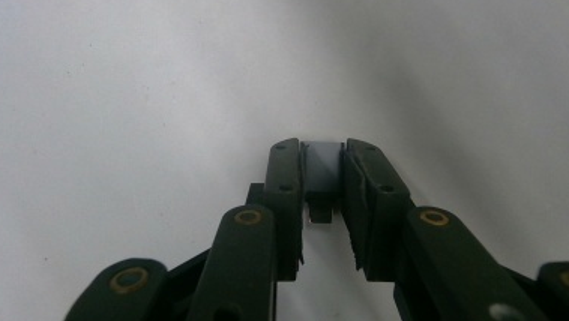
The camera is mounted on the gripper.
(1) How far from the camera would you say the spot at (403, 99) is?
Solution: Approximately 11.4 cm
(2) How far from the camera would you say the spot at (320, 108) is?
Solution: Approximately 11.5 cm
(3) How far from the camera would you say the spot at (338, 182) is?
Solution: Approximately 9.4 cm
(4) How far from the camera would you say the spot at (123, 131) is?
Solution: Approximately 11.9 cm
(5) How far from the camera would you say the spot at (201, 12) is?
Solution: Approximately 12.0 cm
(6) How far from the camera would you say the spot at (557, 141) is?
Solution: Approximately 10.9 cm
